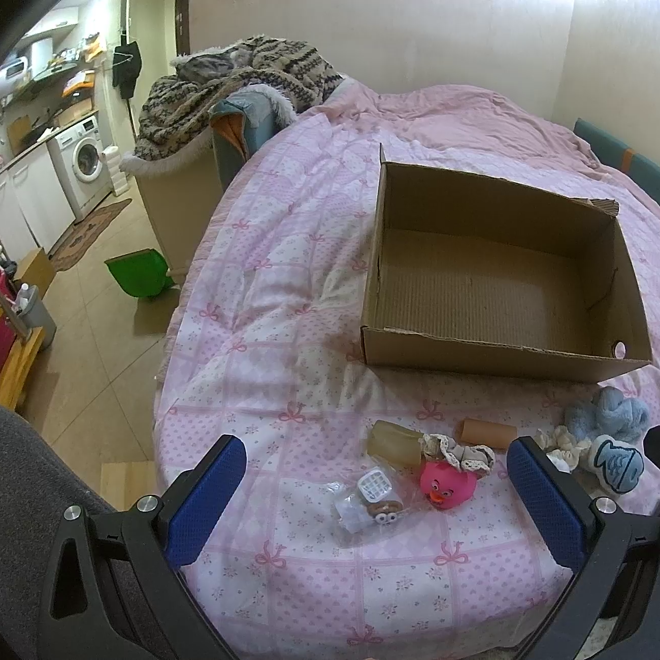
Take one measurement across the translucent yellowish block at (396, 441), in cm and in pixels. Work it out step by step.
Actual span ≈ 3.4 cm
Edge pixels: (388, 465), (402, 426)
Span in pixels = √((402 - 388)² + (465 - 426)²) = 41 px
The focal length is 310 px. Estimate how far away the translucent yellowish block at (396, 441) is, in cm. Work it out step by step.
Depth = focal length · actual span / span in pixels = 310 · 3.4 / 41 = 25.7 cm
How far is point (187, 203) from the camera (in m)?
0.679
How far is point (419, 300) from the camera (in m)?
0.340
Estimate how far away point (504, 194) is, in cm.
28.9
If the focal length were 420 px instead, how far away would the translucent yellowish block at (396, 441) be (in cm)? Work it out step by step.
Depth = focal length · actual span / span in pixels = 420 · 3.4 / 41 = 34.8 cm
